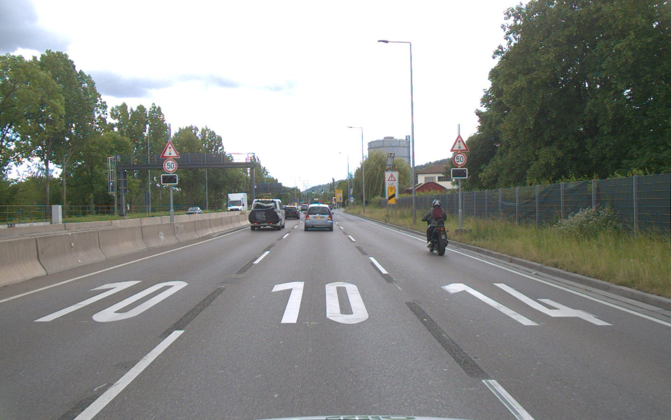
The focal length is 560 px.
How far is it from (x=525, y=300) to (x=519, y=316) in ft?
4.72

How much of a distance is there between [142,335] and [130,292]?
349 centimetres

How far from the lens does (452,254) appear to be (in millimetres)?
17962

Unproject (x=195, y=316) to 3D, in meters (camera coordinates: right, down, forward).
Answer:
(-2.01, 1.45, 7.79)

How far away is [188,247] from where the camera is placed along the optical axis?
2041 cm

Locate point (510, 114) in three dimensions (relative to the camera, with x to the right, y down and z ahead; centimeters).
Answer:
(938, -487, 3125)

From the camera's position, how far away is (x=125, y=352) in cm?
585

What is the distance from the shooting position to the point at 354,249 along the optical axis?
64.2 ft

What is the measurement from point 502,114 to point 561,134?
8.19 m

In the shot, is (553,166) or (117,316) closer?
(117,316)

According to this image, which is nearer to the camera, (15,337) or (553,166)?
(15,337)

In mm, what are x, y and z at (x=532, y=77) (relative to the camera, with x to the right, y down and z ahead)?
(10550, -6752, 31067)

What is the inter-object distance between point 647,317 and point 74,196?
259 feet

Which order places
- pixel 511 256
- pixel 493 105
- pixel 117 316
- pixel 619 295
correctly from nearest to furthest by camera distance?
pixel 117 316
pixel 619 295
pixel 511 256
pixel 493 105

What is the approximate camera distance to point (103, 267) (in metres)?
13.7

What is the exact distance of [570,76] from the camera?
29238mm

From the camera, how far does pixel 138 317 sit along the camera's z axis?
769 cm

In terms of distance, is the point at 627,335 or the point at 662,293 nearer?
the point at 627,335

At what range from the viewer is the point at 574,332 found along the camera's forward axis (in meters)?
6.91

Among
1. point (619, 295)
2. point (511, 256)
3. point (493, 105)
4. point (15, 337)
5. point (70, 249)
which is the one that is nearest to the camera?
point (15, 337)

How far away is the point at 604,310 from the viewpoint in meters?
8.38

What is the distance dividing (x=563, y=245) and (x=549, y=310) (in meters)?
7.09

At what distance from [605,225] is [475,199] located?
16.7m
